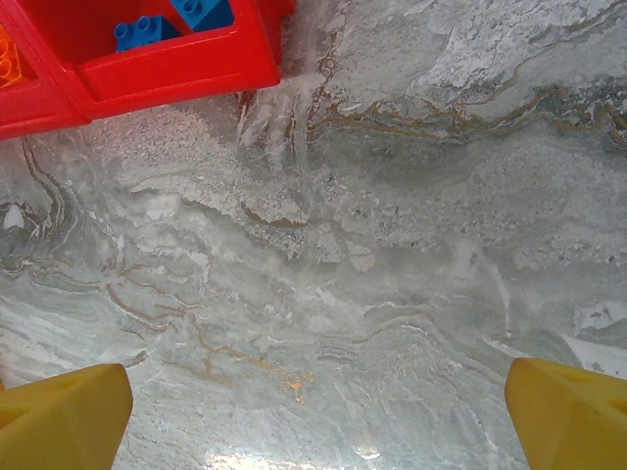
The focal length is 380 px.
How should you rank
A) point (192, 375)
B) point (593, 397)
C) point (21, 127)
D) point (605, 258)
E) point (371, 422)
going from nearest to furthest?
point (593, 397), point (605, 258), point (371, 422), point (192, 375), point (21, 127)

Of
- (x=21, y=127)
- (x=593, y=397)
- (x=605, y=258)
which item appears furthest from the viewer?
(x=21, y=127)

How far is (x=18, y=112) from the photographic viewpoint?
8.86 inches

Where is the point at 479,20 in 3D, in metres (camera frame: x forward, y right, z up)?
(0.178, 0.077, 0.101)

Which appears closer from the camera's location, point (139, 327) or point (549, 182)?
point (549, 182)

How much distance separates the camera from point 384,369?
174 mm

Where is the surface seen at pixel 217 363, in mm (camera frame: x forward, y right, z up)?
(203, -52, -68)

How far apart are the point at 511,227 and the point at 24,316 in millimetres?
303

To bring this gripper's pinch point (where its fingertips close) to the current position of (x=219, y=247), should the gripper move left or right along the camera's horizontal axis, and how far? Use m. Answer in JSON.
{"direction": "left", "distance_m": 0.053}

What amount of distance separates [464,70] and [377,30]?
0.050 metres

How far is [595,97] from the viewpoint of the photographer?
0.158 meters

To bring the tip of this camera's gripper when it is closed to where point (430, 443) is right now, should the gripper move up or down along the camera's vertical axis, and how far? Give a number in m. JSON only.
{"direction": "down", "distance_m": 0.054}

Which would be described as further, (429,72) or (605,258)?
(429,72)

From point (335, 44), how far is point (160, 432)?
23.2cm

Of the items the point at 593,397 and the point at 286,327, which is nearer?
the point at 593,397

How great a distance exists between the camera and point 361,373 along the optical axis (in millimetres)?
177

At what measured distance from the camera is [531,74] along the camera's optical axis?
16.7 cm

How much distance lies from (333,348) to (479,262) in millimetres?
77

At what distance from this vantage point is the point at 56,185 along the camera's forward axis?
26.2 centimetres

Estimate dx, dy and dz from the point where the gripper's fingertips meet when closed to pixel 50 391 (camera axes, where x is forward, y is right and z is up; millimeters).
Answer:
(-18, -54, 4)

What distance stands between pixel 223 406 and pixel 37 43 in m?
0.207

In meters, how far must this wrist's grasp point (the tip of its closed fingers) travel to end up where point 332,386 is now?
0.095

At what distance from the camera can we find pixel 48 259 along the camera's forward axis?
256 millimetres

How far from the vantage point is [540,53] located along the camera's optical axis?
0.167 meters

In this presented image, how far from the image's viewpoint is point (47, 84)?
20.5cm

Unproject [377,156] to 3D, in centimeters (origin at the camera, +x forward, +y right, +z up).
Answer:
(18.7, 3.1, 3.9)

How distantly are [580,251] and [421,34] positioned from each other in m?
0.123
